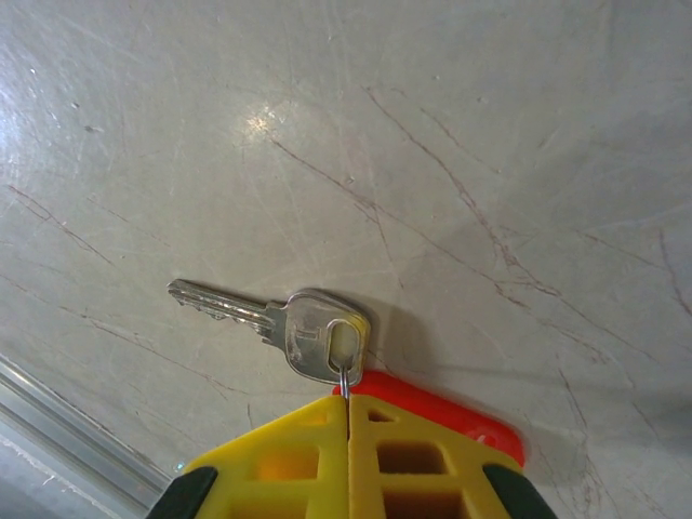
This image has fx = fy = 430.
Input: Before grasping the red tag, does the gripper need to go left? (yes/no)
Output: No.
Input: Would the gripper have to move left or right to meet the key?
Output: Left.
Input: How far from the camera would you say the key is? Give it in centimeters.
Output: Approximately 10 cm.
